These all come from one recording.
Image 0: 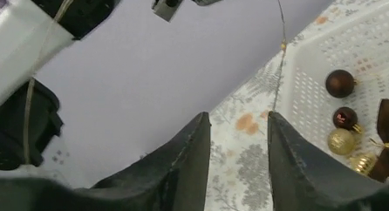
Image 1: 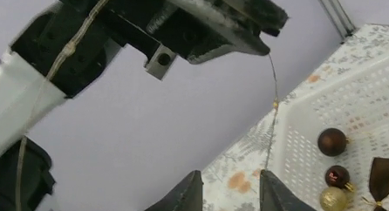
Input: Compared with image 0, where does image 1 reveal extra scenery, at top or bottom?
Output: Top.
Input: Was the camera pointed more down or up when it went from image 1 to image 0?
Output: Down.
